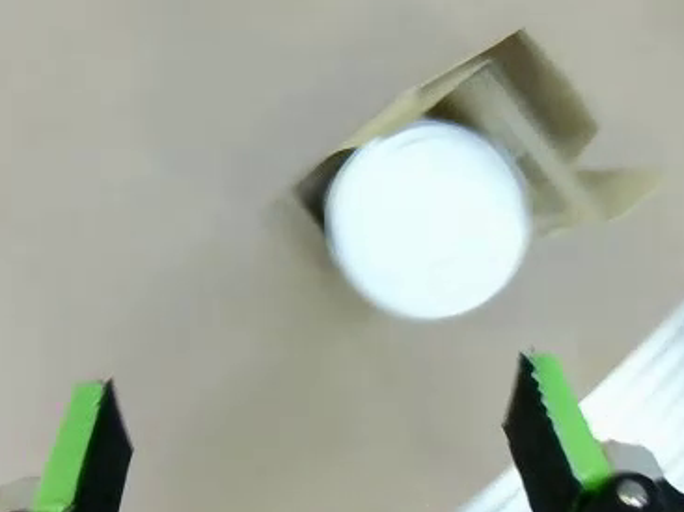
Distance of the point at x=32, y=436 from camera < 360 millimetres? no
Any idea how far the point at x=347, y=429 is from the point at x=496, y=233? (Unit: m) 0.232
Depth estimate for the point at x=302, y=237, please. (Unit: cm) 47.4
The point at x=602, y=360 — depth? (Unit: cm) 50.6
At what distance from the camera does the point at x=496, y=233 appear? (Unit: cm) 31.0
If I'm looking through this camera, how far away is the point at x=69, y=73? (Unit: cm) 44.7
